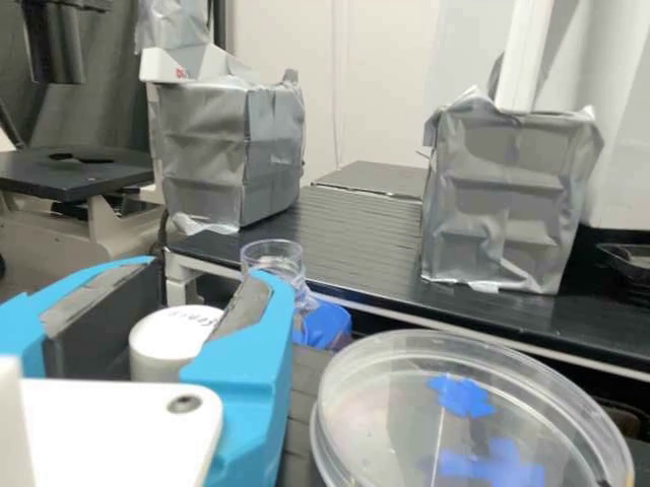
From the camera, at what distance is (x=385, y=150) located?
1155mm

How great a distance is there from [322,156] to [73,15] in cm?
83.2

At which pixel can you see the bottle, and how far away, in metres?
[273,259], 0.243 metres

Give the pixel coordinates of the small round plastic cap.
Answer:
(163, 350)

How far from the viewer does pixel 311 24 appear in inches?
44.85

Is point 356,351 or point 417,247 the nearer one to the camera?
point 356,351

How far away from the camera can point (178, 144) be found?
0.371 meters

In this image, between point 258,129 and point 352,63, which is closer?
point 258,129

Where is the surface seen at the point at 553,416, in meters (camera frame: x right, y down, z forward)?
(0.085, 0.066, 0.171)

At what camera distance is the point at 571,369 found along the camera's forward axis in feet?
0.785

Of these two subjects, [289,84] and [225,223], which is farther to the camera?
[289,84]

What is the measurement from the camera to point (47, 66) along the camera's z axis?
42.9 cm

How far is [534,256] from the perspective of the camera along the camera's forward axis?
0.282 m

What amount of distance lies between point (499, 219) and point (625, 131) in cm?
9.3

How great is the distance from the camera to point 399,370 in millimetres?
195

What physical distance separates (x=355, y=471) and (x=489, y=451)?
0.161ft

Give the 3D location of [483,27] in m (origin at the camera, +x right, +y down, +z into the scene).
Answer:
(0.163, -0.228, 0.472)

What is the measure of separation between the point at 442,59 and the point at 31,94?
1.001 m

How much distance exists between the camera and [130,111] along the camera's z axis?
1312 mm
